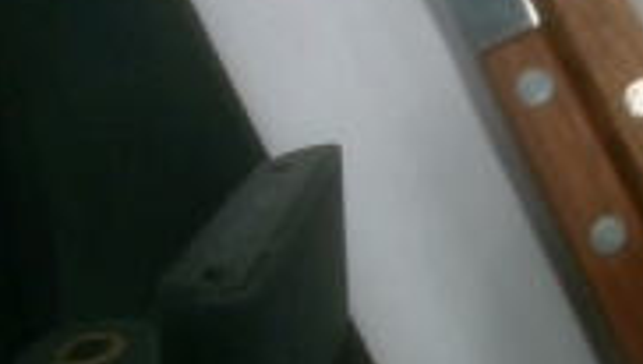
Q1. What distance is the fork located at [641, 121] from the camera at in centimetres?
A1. 12.5 centimetres

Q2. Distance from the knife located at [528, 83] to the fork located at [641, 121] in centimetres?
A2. 2.1 centimetres

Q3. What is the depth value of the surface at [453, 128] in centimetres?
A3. 13.7 centimetres

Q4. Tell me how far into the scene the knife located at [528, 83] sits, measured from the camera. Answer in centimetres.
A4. 13.3 centimetres

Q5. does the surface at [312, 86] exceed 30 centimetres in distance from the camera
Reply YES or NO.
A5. NO

